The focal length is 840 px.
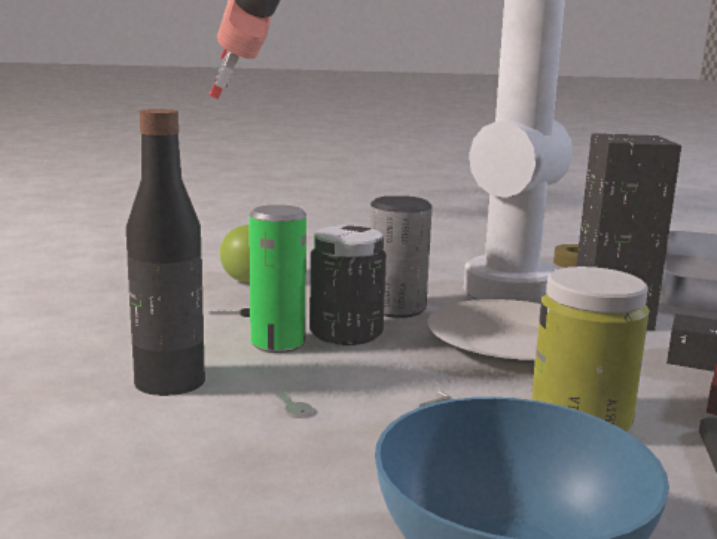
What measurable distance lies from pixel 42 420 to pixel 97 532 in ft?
0.551

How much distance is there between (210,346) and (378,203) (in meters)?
0.229

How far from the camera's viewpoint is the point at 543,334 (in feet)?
2.115

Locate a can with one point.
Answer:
(403, 252)

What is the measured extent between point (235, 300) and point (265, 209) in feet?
0.630

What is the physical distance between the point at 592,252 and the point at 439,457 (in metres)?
0.403

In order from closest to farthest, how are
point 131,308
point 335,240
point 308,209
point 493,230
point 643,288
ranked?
point 643,288, point 131,308, point 335,240, point 493,230, point 308,209

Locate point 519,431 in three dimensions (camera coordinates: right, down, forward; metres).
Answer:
(0.108, 0.108, 0.557)

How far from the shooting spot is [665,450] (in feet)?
2.071

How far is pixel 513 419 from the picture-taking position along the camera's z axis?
0.558 metres

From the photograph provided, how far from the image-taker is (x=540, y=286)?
3.076ft

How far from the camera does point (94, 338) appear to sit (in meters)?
0.816

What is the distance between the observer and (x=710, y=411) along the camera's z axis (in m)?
0.693

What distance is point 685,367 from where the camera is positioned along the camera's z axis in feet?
2.592

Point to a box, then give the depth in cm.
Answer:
(629,207), 84.4 cm

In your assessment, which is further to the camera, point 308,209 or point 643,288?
point 308,209

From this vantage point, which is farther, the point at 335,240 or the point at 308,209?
the point at 308,209

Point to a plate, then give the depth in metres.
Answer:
(490,328), 0.864 metres

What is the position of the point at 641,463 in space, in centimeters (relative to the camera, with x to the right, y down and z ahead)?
(17.0, 11.6, 49.6)

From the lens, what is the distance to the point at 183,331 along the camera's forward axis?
27.10 inches
